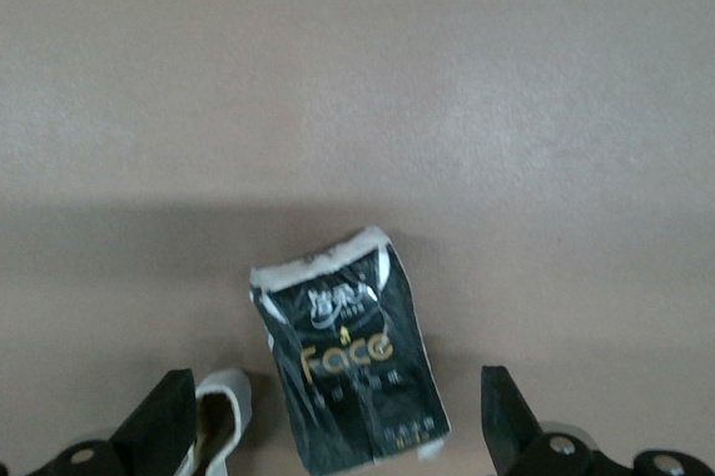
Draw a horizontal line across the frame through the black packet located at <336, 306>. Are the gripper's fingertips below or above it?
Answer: below
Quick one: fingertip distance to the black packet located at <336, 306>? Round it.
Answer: 3cm
